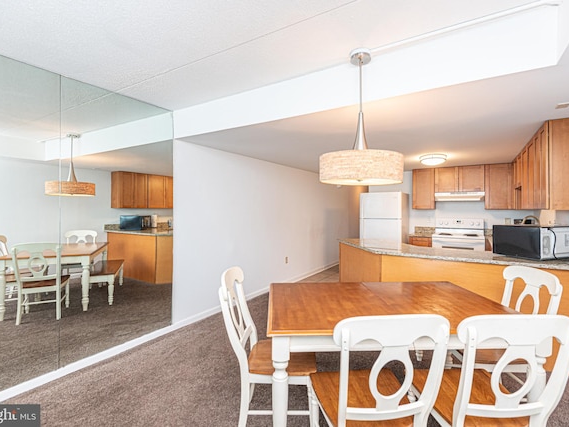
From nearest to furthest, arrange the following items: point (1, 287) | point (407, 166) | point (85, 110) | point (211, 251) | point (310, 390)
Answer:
point (310, 390) → point (1, 287) → point (85, 110) → point (211, 251) → point (407, 166)

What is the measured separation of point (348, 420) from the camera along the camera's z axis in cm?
116

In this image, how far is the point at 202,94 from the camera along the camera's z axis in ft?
8.82

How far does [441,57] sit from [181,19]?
161 cm

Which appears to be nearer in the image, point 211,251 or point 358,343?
point 358,343

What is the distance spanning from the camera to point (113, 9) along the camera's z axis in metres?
1.57

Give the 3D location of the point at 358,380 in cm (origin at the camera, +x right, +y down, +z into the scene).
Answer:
(37, 84, 142)

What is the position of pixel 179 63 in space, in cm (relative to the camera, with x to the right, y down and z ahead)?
(-79, -113, 215)

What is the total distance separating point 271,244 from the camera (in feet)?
15.0

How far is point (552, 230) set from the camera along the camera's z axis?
2.22 meters

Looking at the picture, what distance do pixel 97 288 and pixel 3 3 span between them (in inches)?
80.4

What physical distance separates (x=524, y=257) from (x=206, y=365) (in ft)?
9.45

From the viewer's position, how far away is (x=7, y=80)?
6.74 feet

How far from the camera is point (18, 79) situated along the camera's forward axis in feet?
6.91

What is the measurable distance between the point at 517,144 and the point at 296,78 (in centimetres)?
275

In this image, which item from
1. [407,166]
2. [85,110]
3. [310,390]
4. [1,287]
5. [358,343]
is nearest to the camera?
[358,343]

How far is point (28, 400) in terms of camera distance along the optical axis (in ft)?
6.44

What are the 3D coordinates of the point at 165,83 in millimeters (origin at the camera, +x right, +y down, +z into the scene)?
(-1026, -1125, 2470)

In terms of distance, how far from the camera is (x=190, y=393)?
200 cm

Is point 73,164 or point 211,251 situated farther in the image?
point 211,251

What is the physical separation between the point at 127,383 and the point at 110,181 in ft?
5.58

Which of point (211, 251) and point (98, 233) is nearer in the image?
point (98, 233)

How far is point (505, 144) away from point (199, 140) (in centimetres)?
351
